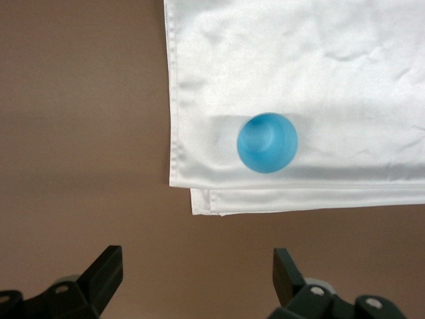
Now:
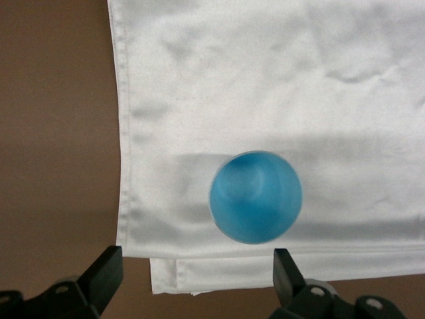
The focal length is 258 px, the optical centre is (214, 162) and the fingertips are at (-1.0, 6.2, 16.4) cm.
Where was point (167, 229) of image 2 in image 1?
[204, 168]
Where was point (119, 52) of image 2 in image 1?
[170, 39]
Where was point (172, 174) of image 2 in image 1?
[208, 130]
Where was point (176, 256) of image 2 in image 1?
[210, 187]
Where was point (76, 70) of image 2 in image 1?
[138, 53]
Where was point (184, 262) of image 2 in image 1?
[215, 192]
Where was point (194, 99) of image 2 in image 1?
[224, 74]
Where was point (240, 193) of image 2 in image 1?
[256, 144]
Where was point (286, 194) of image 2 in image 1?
[288, 145]
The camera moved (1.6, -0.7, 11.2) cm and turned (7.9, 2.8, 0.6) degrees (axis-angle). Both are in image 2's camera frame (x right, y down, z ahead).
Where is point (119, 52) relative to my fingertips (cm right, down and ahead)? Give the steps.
In image 1: (170, 39)
Lens distortion: small
Corrected for the turn = (170, 39) rotated by (-7.9, -2.8, -0.6) degrees = (159, 80)
Disparity in x = 159 - 119 = 40 px
Pixels from centre = 159 - 214 = -55 px
Depth = (focal length · move right - pixels from centre · move ahead) / disparity = (258 · 1.6 - (-55) · 11.2) / 40 = (412.8 - (-616)) / 40 = 1028.8 / 40 = 25.7 cm
Right of the camera = (x - centre x) · depth / focal length = (119 - 214) · 25.7 / 258 = -9.5 cm
Down from the camera = (y - centre y) · depth / focal length = (52 - 162) · 25.7 / 258 = -11.0 cm
From the fingertips = (right, down, depth) - fingertips = (-9.5, -11.0, 25.7) - (-1.0, 6.2, 16.4) = (-8.5, -17.2, 9.3) cm
Would the fingertips close on that exact spot? no
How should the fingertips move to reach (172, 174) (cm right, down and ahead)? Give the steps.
In image 1: (208, 130)
Lens distortion: small
Corrected for the turn = (208, 130) rotated by (-7.9, -2.8, -0.6) degrees = (195, 166)
Disparity in x = 195 - 172 = 23 px
Pixels from centre = 195 - 214 = -19 px
Depth = (focal length · move right - pixels from centre · move ahead) / disparity = (258 · 1.6 - (-19) · 11.2) / 23 = (412.8 - (-212.8)) / 23 = 625.6 / 23 = 27.2 cm
Right of the camera = (x - centre x) · depth / focal length = (172 - 214) · 27.2 / 258 = -4.4 cm
Down from the camera = (y - centre y) · depth / focal length = (174 - 162) · 27.2 / 258 = 1.3 cm
From the fingertips = (right, down, depth) - fingertips = (-4.4, 1.3, 27.2) - (-1.0, 6.2, 16.4) = (-3.4, -4.9, 10.8) cm
Would the fingertips close on that exact spot? no
